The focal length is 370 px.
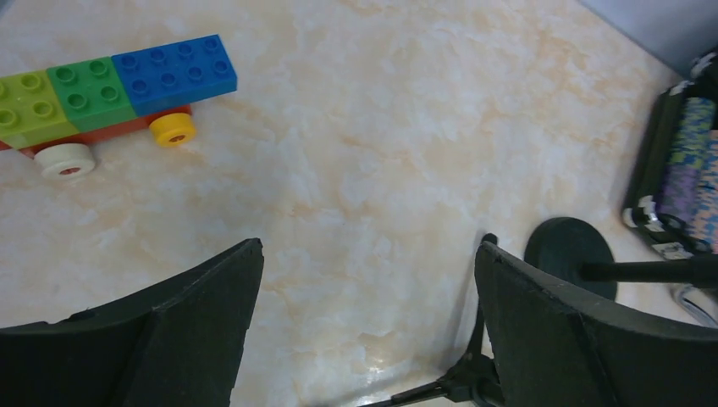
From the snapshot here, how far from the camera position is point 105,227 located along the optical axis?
0.235m

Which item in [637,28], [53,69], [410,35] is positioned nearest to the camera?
[53,69]

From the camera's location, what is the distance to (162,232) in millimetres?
246

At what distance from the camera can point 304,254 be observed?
0.277 m

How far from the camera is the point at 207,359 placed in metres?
0.100

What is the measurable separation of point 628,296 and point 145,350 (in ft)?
1.499

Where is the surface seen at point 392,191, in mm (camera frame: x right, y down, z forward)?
(23, -11, 312)

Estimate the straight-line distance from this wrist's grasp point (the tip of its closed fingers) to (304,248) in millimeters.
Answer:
137

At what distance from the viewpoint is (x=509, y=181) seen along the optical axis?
1.176 feet

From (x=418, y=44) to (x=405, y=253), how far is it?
20.2 cm

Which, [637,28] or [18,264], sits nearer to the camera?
[18,264]

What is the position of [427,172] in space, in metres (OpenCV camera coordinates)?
(0.056, -0.028, 0.328)

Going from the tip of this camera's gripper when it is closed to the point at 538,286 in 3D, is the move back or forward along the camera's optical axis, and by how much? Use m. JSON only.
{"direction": "back", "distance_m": 0.053}

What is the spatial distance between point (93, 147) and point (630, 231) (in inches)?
20.09

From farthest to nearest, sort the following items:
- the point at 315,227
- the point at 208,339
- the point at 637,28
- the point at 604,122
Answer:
the point at 637,28 > the point at 604,122 > the point at 315,227 > the point at 208,339

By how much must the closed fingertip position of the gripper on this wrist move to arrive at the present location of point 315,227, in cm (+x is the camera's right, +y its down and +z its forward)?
(-3.8, -0.1, 13.4)

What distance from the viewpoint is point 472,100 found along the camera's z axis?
0.363 metres

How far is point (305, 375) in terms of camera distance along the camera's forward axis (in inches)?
10.27

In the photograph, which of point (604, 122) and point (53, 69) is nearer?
point (53, 69)

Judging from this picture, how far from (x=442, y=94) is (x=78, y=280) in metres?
0.320

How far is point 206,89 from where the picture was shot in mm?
233

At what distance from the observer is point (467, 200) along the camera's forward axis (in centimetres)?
33.8

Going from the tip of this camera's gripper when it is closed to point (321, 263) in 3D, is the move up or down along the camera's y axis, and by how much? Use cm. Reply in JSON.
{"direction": "down", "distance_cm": 2.6}

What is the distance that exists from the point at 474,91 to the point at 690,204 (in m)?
0.256

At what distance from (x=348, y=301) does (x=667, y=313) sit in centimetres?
37.2

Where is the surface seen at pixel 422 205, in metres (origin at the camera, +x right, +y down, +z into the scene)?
(0.050, 0.002, 0.320)

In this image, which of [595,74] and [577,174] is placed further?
[595,74]
